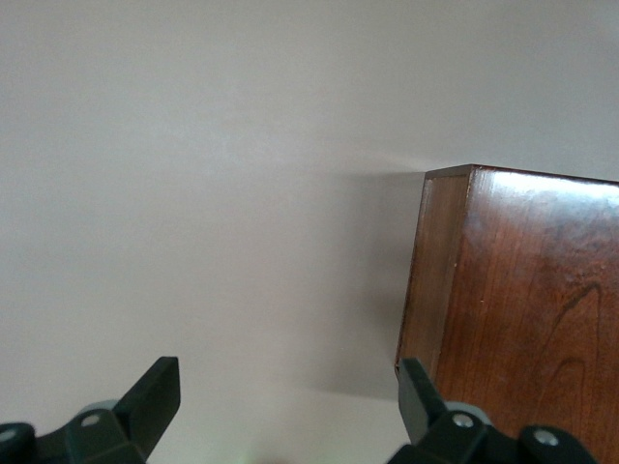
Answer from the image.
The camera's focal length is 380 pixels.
Question: How much distance separates the camera from point (183, 297)? Use inches.
Answer: 26.3in.

Question: Hey, which is nearer the camera, point (430, 298) or point (331, 411)?
Answer: Point (430, 298).

Question: Tell me the distance from the viewpoint to point (430, 376). Use inches.
Answer: 17.9in.

Question: Estimate depth: point (422, 70). Use inches.
Answer: 23.5in.

Question: How far back from the lens is point (482, 317)? Use inches.
Answer: 16.8in.

Question: How far does point (451, 120) lie from the point of view of this shot? Use inches.
Answer: 23.8in.

